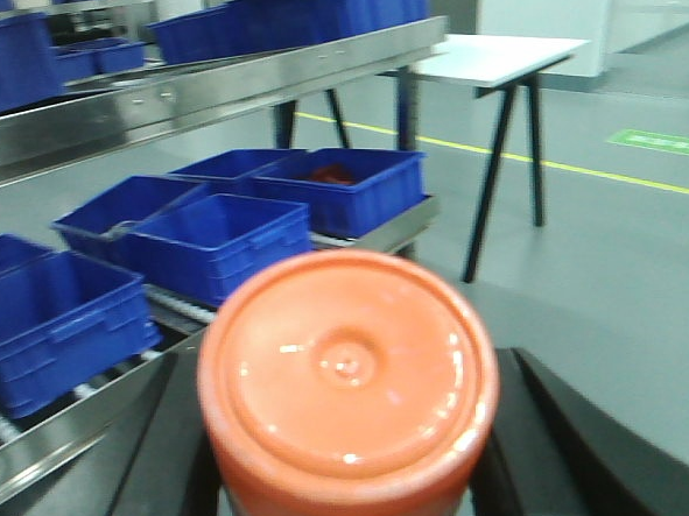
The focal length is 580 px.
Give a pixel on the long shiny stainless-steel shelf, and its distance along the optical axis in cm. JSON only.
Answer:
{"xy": [198, 94], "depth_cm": 98.7}

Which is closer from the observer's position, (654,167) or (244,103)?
(244,103)

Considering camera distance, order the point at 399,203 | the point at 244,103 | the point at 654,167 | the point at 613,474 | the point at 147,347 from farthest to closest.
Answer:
1. the point at 654,167
2. the point at 399,203
3. the point at 147,347
4. the point at 244,103
5. the point at 613,474

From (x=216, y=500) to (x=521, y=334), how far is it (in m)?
2.19

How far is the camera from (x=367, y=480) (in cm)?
7.9

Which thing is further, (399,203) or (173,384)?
(399,203)

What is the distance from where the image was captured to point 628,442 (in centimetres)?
8.0

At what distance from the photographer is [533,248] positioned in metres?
2.73

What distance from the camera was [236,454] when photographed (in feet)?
0.27

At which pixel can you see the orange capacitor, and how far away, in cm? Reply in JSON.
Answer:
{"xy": [347, 369], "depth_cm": 9.0}

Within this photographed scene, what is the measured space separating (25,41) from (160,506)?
1066mm

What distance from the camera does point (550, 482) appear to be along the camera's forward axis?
0.269 ft

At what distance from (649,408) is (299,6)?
158.3 cm

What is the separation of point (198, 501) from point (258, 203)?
144.6cm

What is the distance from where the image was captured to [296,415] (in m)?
0.09

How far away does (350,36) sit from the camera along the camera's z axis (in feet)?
4.14

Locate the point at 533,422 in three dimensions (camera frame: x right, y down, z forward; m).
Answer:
(0.030, 0.026, 0.093)

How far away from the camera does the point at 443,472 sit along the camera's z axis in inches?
3.16

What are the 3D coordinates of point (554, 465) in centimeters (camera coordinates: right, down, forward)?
(3.0, 3.0, 8.5)
